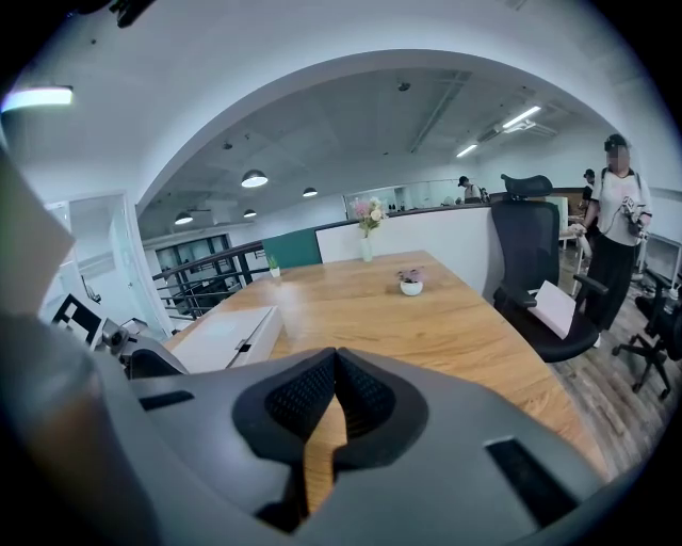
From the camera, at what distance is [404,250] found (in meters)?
0.862

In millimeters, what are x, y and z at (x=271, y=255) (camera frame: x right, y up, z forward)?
(-481, 104, 1088)

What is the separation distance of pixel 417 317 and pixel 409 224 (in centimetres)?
62.2

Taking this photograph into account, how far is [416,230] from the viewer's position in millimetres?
815

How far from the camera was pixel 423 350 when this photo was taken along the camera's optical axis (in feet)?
0.828

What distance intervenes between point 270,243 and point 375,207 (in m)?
0.762

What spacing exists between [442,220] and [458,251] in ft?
0.700

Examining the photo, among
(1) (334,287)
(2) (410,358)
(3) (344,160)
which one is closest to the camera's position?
(2) (410,358)

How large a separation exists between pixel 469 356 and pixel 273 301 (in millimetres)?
604

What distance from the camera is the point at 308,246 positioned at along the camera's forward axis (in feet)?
3.285

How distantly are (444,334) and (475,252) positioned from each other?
0.836 meters

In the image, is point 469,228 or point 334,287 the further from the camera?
point 469,228

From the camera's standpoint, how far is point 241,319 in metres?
0.346

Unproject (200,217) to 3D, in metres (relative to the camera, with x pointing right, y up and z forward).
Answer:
(-4.351, 1.674, 4.003)

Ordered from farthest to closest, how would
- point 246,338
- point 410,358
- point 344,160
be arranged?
point 344,160
point 246,338
point 410,358

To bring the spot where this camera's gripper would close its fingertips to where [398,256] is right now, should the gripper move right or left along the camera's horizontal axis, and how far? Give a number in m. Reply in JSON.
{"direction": "right", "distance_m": 0.316}

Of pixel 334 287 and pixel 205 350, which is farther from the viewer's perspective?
pixel 334 287

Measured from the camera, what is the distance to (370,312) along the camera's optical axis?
40.2 centimetres

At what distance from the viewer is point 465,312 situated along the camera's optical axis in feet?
1.005

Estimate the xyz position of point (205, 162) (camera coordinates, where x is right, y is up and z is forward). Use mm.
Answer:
(-3190, 2565, 2723)

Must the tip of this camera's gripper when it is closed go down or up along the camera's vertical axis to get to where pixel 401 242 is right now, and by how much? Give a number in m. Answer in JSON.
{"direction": "up", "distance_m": 0.206}

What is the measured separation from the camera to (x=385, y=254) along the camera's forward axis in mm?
889

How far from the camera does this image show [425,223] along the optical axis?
79.2 centimetres

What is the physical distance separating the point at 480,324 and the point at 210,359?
1.724 feet

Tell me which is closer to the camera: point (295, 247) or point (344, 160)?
point (295, 247)

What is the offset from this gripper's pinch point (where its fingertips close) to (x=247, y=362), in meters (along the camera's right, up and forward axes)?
(-0.149, -0.105, 0.125)

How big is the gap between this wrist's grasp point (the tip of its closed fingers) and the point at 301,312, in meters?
0.387
